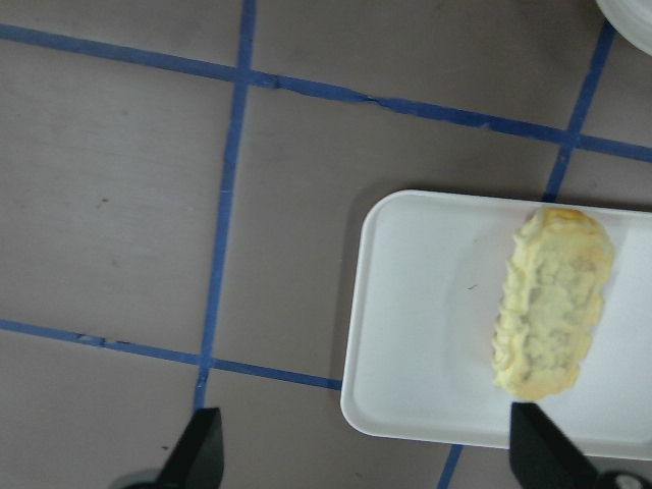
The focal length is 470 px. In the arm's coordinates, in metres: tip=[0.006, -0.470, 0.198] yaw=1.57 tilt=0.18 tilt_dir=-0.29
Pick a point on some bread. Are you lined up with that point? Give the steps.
Bread: pixel (560, 262)
Spot straight below the gripper: (357, 241)
Error right in the image ≈ 0.137 m
Error up in the image ≈ -0.003 m
Image right, in the arm's axes = (cos(yaw), sin(yaw)) = (cos(1.57), sin(1.57)) = (0.001, 1.000)
Image up, in the arm's axes = (-sin(yaw), cos(yaw)) = (-1.000, 0.001)
Move = error right · image right + error up · image up = 0.137 · (0.001, 1.000) + (-0.003) · (-1.000, 0.001) = (0.003, 0.137) m
Goal = tip + move = (0.006, -0.470) + (0.003, 0.137) = (0.009, -0.333) m
Length of the move = √(0.003² + 0.137²) = 0.137 m
Lined up (within 0.02 m)? 0.137 ≥ 0.02, so no
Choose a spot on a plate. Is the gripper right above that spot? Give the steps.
Plate: pixel (435, 250)
Spot straight below the gripper: (357, 241)
Error right in the image ≈ 0.060 m
Error up in the image ≈ -0.007 m
Image right, in the arm's axes = (cos(yaw), sin(yaw)) = (cos(1.57), sin(1.57)) = (0.001, 1.000)
Image up, in the arm's axes = (-sin(yaw), cos(yaw)) = (-1.000, 0.001)
Move = error right · image right + error up · image up = 0.060 · (0.001, 1.000) + (-0.007) · (-1.000, 0.001) = (0.007, 0.060) m
Goal = tip + move = (0.006, -0.470) + (0.007, 0.060) = (0.013, -0.410) m
Length of the move = √(0.007² + 0.060²) = 0.060 m
Lined up (within 0.02 m)? 0.060 ≥ 0.02, so no
